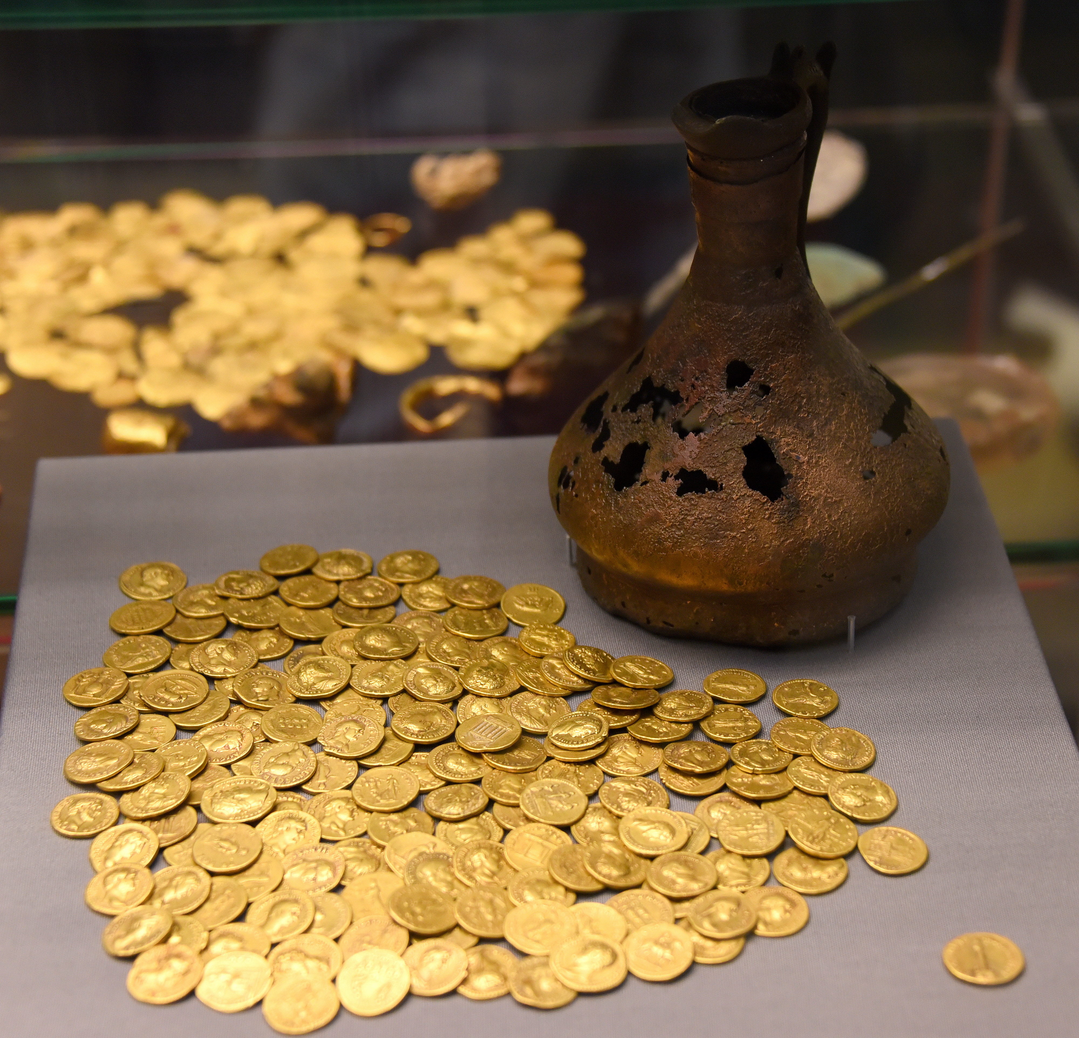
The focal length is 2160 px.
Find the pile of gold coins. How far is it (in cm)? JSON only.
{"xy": [434, 798], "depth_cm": 59.0}
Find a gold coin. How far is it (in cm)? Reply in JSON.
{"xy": [983, 958], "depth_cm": 54.2}
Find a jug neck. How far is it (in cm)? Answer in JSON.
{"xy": [748, 222], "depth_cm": 59.1}
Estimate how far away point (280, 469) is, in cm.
73.2
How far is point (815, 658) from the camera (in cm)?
63.4
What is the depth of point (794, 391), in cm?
60.4
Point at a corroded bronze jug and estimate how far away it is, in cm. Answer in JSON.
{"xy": [748, 416], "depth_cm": 60.3}
